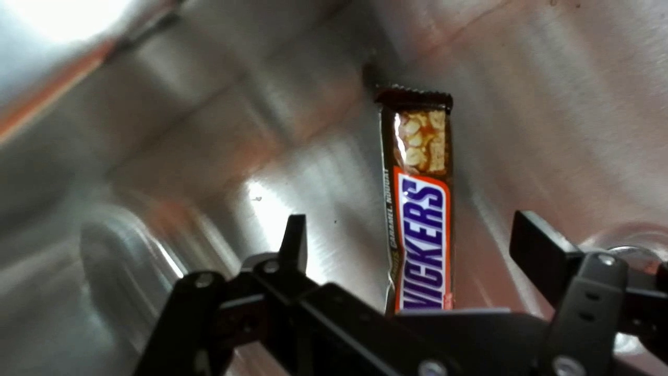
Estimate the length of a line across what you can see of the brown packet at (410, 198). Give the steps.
Actual span ≈ 2.9 cm
Opposite edges: (385, 200), (451, 197)
Apparent span = √((451 − 385)² + (200 − 197)²) = 66 px
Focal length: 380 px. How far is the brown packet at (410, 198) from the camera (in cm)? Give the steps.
Distance = focal length × actual span / apparent span = 380 × 2.9 / 66 = 16.7 cm
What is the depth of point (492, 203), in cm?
18.9
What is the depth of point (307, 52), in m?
0.182
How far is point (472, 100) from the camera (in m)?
0.180
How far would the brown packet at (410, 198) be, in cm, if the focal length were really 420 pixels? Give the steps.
Distance = focal length × actual span / apparent span = 420 × 2.9 / 66 = 18.5 cm
